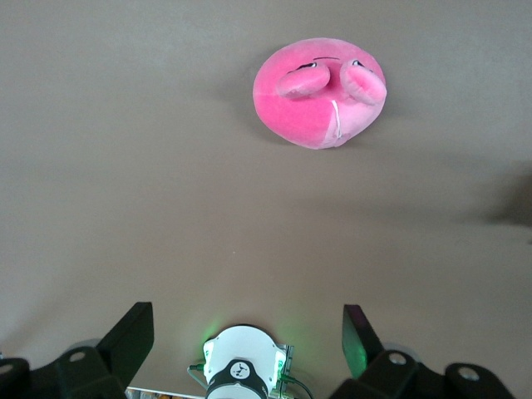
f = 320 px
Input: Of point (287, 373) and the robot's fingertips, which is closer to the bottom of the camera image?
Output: Point (287, 373).
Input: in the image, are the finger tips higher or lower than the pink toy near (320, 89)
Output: Lower.
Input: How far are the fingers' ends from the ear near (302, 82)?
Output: 26.9 centimeters.
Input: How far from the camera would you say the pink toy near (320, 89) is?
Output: 35.9 centimeters.
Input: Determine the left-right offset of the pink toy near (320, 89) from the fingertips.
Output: 6.8 centimeters to the right.
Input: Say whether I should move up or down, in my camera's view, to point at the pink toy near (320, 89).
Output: Up.
